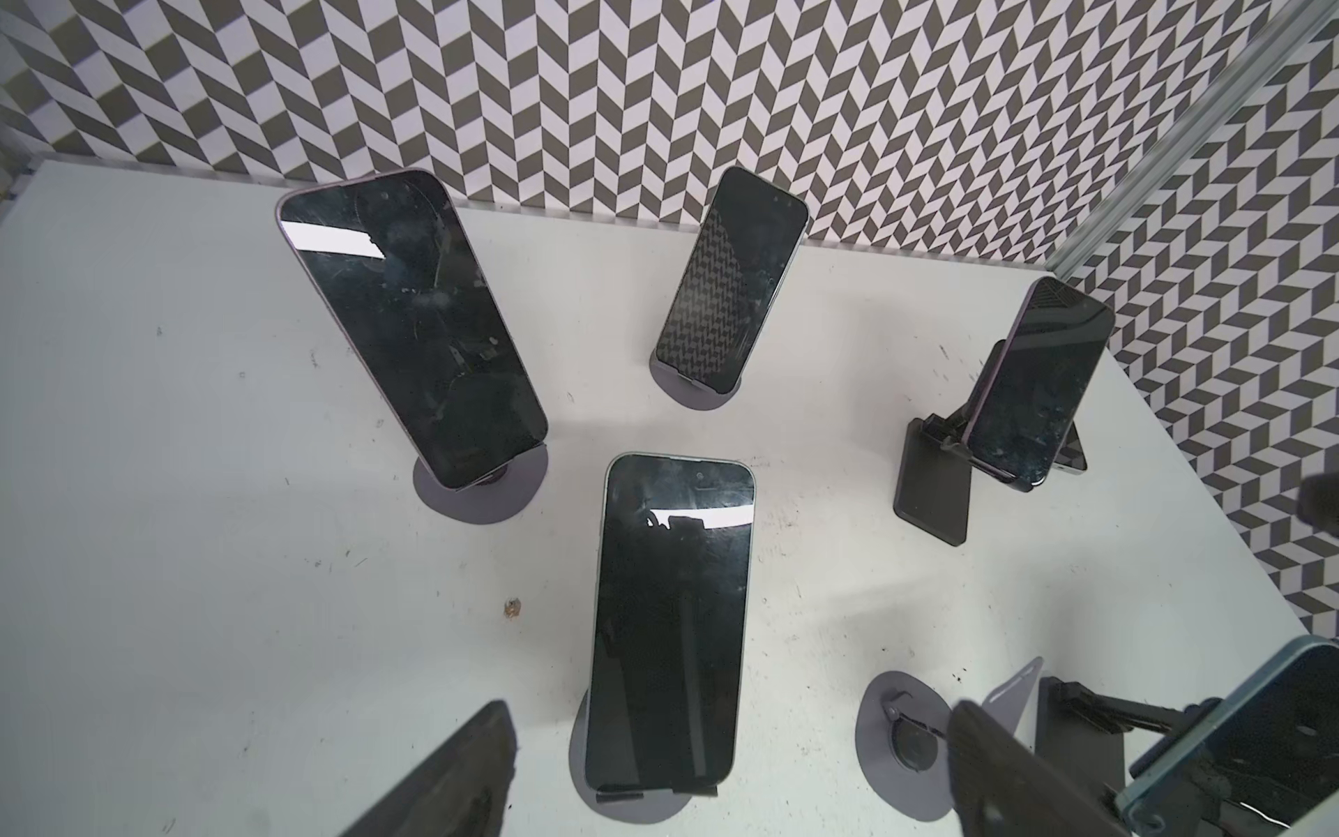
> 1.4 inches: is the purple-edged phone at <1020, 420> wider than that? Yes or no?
Yes
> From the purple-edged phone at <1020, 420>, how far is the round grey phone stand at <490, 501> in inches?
Straight line: 16.1 inches.
